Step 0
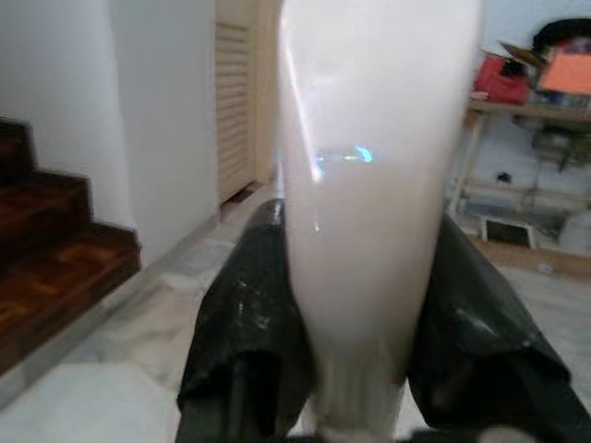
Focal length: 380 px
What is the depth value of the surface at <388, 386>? 0.066 metres
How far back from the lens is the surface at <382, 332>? 0.058 metres
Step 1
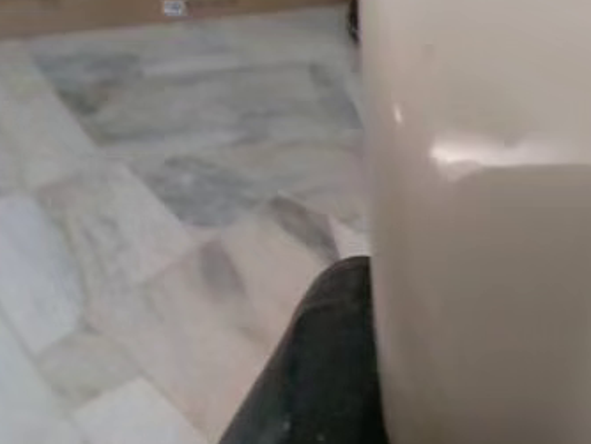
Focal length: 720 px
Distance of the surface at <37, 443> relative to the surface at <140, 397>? 0.136 metres
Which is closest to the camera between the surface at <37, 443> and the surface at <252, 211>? The surface at <37, 443>
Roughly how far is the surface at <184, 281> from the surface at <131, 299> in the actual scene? 0.085 metres
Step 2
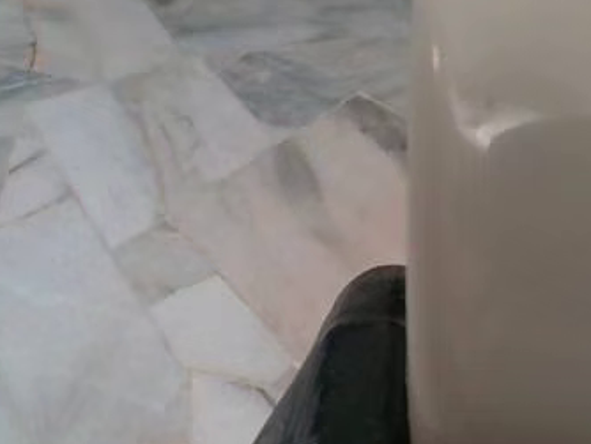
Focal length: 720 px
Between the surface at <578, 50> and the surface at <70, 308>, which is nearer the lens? The surface at <578, 50>
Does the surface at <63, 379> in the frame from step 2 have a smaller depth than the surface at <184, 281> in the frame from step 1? Yes
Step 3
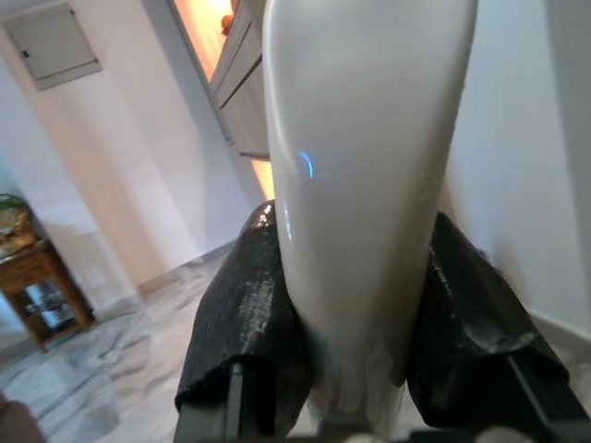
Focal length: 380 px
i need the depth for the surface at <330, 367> 0.062 metres
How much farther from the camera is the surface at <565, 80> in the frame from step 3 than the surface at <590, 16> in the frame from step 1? 0.758 metres
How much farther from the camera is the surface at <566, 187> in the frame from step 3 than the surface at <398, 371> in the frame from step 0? 0.835 metres
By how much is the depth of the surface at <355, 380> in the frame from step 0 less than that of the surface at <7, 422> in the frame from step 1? 0.905 metres
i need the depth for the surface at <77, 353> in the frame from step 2 0.950 metres
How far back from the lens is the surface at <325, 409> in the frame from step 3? 0.069 metres
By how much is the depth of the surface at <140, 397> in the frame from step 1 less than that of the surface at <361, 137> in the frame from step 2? 0.228 metres
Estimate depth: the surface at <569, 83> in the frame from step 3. 0.819 metres
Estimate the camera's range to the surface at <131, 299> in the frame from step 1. 1.140 metres
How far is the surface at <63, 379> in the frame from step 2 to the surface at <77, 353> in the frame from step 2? 0.039 metres
